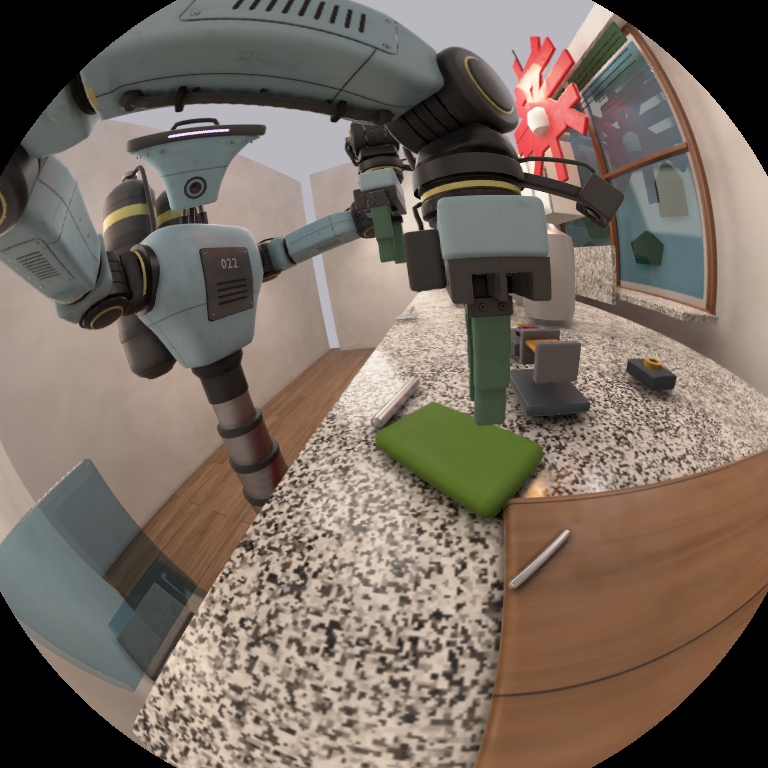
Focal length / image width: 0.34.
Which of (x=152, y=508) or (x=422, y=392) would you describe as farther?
(x=152, y=508)

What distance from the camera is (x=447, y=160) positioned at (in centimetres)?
9.5

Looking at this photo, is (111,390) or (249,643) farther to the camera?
(111,390)

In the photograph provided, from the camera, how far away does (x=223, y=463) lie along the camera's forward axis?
176.3 cm

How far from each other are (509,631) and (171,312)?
54.7 centimetres

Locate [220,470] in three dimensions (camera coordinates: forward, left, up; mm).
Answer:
(1681, 1259, -666)

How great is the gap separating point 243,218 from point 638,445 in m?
3.331

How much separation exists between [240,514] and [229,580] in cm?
148.1

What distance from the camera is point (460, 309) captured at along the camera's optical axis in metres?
1.089

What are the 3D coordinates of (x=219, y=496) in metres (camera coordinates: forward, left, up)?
(1.417, 1.106, -0.756)

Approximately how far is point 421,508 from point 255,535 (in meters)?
0.152

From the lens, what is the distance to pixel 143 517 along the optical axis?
1106mm

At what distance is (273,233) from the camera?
2791mm

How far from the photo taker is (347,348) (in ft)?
13.867

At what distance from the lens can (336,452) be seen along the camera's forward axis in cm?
29.9

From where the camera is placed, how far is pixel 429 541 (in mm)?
174

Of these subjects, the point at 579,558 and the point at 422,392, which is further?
the point at 422,392

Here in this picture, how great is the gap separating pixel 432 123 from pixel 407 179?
3.963 meters

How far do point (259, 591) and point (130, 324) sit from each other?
55.1 centimetres

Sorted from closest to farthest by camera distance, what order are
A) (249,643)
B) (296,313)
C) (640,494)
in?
(249,643) < (640,494) < (296,313)

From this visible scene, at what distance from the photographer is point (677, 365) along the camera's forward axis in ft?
1.036

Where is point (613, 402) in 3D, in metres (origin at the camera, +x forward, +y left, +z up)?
(0.278, -0.332, -0.027)

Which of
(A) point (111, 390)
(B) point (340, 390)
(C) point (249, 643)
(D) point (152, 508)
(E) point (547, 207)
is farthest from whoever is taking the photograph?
(B) point (340, 390)
